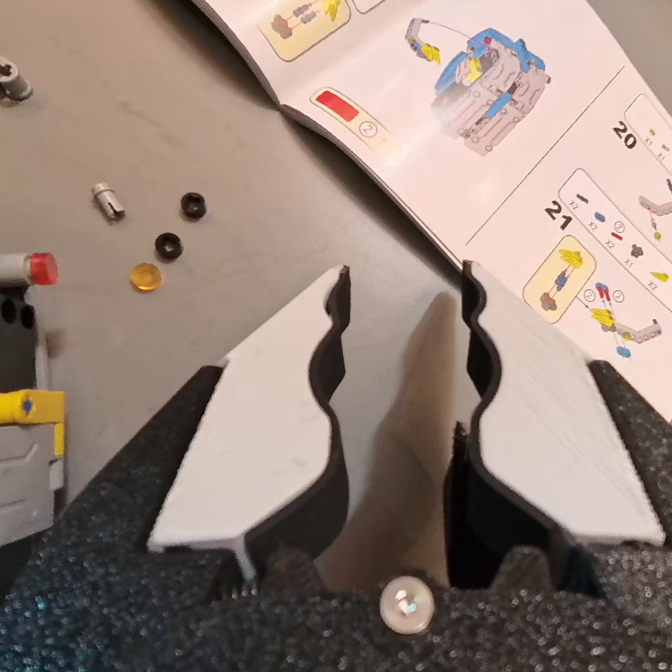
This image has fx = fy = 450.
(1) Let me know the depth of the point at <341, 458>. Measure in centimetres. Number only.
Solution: 8
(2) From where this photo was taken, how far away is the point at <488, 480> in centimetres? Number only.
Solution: 7
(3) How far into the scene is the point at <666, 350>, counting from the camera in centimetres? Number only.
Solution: 16
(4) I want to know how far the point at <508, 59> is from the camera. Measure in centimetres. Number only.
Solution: 16
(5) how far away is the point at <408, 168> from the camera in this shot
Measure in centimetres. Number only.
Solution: 15
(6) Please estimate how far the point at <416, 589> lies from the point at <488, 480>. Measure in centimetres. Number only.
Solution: 2
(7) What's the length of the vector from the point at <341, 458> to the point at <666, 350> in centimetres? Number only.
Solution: 15
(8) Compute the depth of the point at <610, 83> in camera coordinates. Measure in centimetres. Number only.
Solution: 17
